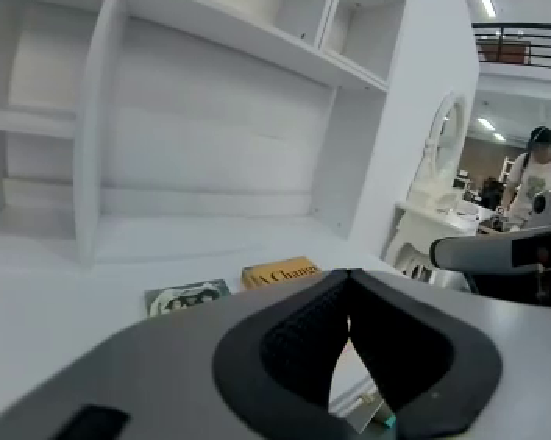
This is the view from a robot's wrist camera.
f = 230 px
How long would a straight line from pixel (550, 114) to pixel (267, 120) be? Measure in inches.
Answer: Approximately 184.8 inches.
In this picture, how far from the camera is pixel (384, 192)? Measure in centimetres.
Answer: About 120.9 centimetres.
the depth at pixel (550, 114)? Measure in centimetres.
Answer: Roughly 188.7 centimetres from the viewpoint.
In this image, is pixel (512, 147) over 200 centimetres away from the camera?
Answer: yes
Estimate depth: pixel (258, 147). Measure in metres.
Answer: Somewhere near 0.746 metres.
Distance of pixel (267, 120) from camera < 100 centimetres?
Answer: yes
